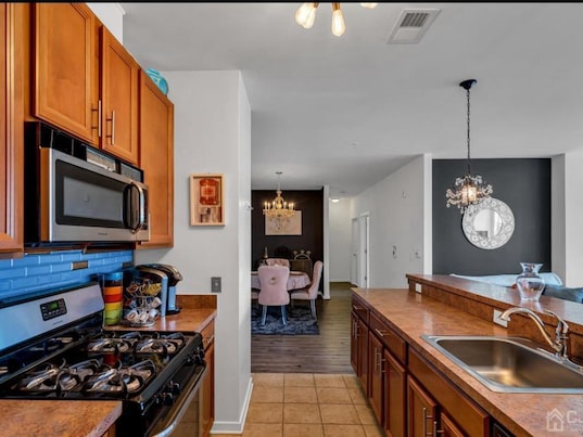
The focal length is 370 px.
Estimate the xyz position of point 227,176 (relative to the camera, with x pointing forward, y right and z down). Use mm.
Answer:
(2566, -448, -295)

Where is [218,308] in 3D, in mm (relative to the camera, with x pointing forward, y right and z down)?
(2543, -504, 621)

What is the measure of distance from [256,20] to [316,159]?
3.51 metres

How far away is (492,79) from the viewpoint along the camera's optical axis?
8.99 ft

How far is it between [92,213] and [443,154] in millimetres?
4835

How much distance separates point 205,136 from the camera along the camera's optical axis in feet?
8.42

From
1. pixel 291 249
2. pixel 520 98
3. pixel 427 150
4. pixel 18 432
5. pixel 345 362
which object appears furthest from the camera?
pixel 291 249

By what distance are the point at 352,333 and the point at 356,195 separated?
665 centimetres

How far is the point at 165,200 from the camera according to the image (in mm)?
2401

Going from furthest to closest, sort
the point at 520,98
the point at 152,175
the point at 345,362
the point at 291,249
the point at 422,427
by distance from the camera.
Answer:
the point at 291,249 > the point at 345,362 > the point at 520,98 > the point at 152,175 > the point at 422,427

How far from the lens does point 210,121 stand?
8.44ft

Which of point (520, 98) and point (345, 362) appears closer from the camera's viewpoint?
point (520, 98)

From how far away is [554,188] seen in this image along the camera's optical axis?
17.8 ft

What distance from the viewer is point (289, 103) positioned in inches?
125

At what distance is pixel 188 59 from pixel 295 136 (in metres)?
1.95

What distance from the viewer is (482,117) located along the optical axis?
3.62 m

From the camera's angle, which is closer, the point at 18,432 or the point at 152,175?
the point at 18,432

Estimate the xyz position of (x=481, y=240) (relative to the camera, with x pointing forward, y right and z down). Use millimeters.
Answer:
(5434, 2727, 312)

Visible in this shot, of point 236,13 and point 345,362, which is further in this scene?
point 345,362

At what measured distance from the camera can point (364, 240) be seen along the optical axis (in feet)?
29.4

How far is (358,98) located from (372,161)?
2.56 metres

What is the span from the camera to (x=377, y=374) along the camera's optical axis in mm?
2524

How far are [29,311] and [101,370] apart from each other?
1.21ft
